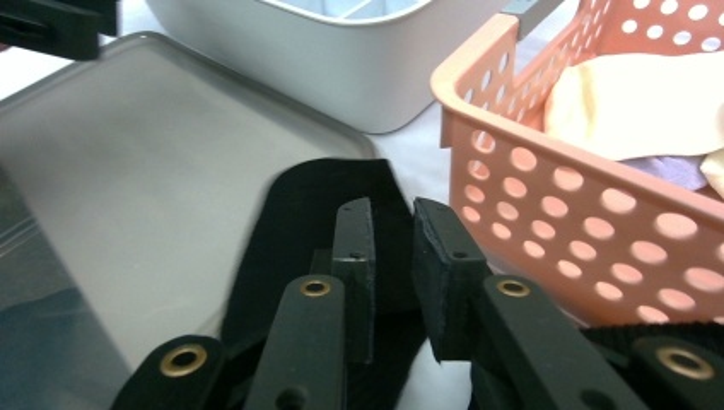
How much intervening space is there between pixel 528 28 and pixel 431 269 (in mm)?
141

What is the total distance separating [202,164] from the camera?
0.240 metres

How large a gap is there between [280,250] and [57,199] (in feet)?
0.533

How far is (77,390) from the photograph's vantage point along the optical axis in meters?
0.161

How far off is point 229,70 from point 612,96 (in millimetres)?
269

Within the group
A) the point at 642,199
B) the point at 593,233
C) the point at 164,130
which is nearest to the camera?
the point at 642,199

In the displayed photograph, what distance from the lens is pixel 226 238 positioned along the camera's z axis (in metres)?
0.203

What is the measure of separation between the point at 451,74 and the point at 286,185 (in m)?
0.118

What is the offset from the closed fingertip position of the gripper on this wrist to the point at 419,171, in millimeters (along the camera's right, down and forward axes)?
(25, -26, 105)

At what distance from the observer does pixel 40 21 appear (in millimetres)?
165

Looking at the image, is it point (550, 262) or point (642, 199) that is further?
point (550, 262)

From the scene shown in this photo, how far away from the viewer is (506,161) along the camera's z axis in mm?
130

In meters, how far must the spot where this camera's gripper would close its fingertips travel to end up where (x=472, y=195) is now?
0.060

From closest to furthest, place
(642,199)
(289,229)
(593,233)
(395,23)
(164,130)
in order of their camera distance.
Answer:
(642,199)
(593,233)
(395,23)
(289,229)
(164,130)

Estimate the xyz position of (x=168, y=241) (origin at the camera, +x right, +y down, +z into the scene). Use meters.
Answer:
(-0.107, 0.020, 0.206)

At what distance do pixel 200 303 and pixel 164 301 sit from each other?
0.76 inches

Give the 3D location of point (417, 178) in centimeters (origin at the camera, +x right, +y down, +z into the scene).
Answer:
(3.3, -1.5, 21.4)

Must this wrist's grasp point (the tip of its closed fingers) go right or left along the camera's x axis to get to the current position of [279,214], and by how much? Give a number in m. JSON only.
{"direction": "left", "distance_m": 0.054}

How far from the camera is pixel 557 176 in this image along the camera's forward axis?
0.119 m

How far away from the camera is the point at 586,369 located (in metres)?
0.050

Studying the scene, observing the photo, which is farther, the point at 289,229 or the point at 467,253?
the point at 289,229

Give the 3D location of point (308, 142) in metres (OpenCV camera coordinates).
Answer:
(-0.034, -0.040, 0.242)

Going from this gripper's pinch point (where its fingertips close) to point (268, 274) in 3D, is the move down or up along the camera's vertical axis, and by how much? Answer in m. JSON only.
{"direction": "down", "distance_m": 0.027}

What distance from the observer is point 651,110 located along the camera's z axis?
7.74 inches

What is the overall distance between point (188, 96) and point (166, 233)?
0.131 meters

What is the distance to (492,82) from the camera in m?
0.159

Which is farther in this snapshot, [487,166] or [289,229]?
[289,229]
